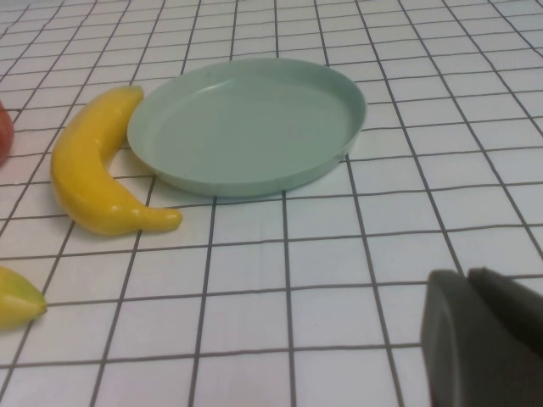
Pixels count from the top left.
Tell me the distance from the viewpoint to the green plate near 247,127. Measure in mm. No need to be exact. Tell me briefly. Somewhere near 430 millimetres.
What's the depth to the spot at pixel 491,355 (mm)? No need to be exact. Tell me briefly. 80 millimetres.
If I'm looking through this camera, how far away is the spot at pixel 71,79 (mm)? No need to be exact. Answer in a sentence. It's roughly 558 millimetres from the lens.
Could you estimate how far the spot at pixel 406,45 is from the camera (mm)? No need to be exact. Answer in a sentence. That's 546 millimetres.
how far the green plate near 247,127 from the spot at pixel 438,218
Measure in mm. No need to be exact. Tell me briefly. Around 177 millimetres.
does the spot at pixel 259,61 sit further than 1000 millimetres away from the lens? no
